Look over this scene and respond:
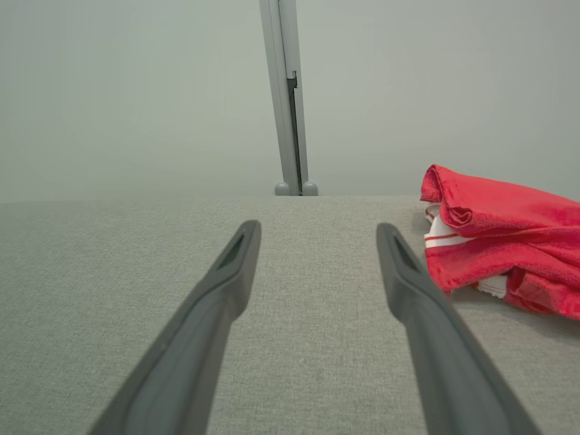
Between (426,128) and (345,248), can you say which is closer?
(345,248)

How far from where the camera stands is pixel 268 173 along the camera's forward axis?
755 mm

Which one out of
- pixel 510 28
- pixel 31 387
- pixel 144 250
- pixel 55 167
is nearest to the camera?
pixel 31 387

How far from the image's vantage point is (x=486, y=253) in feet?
0.751

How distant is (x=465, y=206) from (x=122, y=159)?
0.837 meters

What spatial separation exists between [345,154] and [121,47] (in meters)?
0.542

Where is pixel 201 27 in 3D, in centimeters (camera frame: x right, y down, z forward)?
(-17.9, -38.6, 61.0)

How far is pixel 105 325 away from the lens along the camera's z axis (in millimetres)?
276

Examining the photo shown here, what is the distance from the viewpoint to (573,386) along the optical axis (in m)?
0.181

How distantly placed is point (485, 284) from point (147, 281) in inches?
12.79

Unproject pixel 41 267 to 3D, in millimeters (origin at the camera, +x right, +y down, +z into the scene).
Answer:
(-286, 58, 363)

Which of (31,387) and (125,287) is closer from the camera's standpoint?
(31,387)

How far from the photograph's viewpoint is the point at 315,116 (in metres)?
0.660

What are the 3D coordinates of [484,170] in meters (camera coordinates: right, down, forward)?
(0.448, -0.108, 0.634)

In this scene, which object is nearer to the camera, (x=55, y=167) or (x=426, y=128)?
(x=426, y=128)

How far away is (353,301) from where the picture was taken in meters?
0.265

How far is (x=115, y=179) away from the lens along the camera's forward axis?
2.816 feet

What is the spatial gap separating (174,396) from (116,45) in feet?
2.663

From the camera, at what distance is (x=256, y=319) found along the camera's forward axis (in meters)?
0.260

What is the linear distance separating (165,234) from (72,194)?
2.288 feet

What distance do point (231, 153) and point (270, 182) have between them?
119 millimetres

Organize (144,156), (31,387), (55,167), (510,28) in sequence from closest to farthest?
1. (31,387)
2. (510,28)
3. (144,156)
4. (55,167)

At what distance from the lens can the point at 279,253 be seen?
1.096 ft
